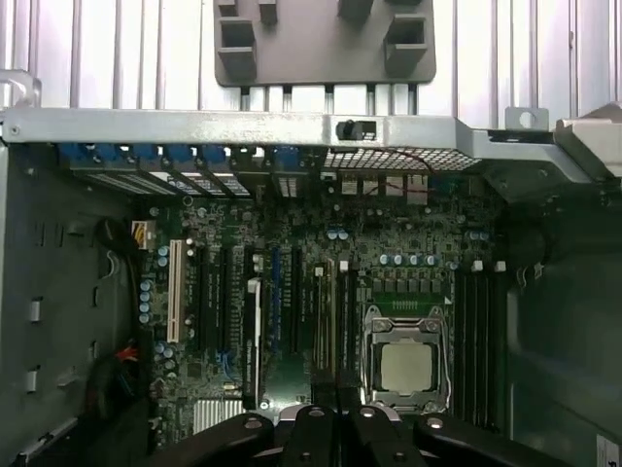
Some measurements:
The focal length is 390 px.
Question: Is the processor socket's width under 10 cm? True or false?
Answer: true

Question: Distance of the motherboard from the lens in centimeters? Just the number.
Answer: 32.6

